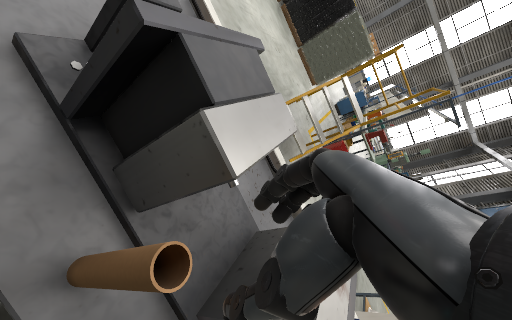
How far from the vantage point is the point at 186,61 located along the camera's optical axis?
275 millimetres

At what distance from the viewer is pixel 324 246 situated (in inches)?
3.09

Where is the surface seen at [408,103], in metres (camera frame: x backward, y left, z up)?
(-14.219, -10.205, 3.781)

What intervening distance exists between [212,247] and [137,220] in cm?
19.4

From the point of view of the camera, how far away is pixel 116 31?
9.61 inches

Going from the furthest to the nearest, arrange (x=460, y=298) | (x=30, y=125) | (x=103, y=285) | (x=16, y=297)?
1. (x=30, y=125)
2. (x=16, y=297)
3. (x=103, y=285)
4. (x=460, y=298)

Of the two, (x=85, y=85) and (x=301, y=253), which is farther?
(x=85, y=85)

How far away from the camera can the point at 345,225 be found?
77 millimetres

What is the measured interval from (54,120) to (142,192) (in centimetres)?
20.1

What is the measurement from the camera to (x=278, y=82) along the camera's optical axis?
12.378 ft

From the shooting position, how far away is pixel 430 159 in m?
14.180

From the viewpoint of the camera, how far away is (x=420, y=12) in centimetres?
1251.5

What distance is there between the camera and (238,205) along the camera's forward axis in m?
0.642

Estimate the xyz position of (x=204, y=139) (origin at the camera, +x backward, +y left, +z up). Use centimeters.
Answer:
(-26.6, 6.5, 2.6)

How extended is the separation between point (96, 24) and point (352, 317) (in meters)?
0.742

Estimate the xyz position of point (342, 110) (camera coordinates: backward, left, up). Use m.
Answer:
(-7.432, -3.025, 1.731)

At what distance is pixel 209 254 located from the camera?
0.508m

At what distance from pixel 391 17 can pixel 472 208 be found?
17743 millimetres

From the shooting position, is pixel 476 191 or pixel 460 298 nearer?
pixel 460 298

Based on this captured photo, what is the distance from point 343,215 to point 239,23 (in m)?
3.779

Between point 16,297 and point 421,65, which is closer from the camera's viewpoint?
point 16,297

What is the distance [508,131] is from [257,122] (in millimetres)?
19327

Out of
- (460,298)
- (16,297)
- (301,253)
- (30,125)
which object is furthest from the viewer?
(30,125)
